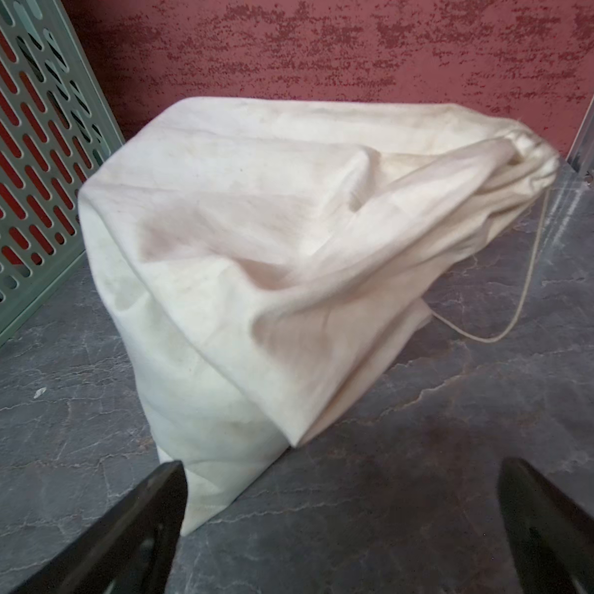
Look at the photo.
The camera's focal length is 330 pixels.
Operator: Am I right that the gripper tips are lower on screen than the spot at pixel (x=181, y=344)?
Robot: yes
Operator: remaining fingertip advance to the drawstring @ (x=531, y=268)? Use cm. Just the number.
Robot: 18.6
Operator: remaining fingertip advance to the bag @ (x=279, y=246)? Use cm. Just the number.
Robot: 5.7
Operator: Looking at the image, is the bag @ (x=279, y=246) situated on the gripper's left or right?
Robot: left
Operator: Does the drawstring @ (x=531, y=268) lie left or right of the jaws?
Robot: right
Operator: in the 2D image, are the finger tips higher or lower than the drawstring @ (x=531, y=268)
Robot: lower
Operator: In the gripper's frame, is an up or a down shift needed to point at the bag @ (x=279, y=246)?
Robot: up
